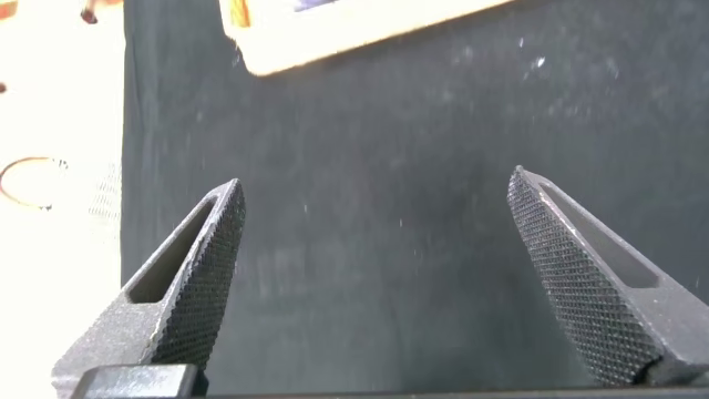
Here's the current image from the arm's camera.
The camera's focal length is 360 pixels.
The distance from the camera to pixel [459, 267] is 0.336 meters.
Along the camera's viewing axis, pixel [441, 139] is 0.393 meters out.
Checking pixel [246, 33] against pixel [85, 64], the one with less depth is pixel [246, 33].
